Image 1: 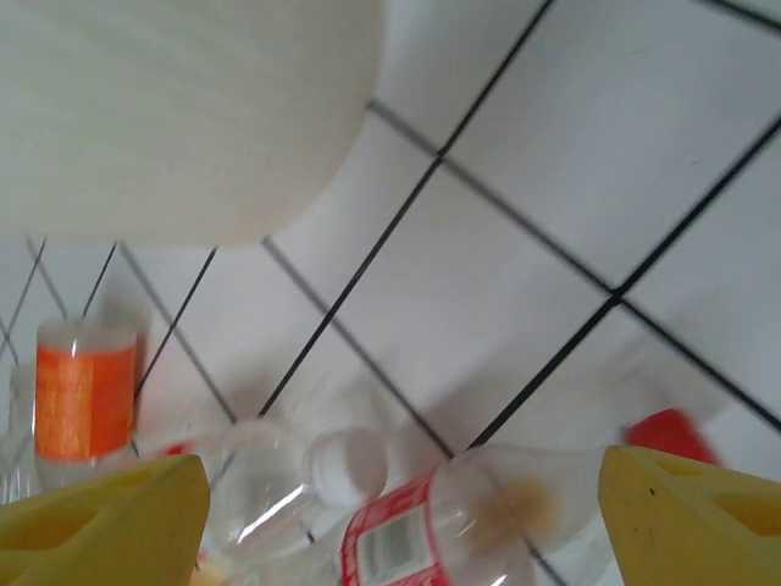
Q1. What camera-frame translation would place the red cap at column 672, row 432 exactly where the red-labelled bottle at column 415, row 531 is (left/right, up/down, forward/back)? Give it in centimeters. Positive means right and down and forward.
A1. (-7.6, +3.9, +1.8)

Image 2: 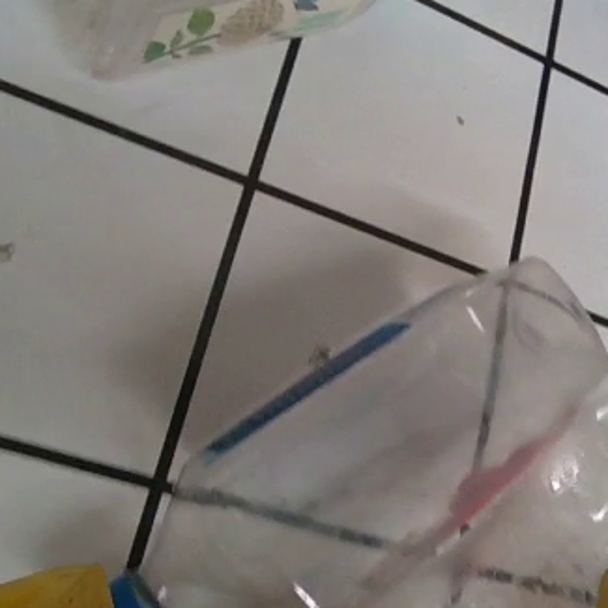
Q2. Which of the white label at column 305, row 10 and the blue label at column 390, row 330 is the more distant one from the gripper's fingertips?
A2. white label

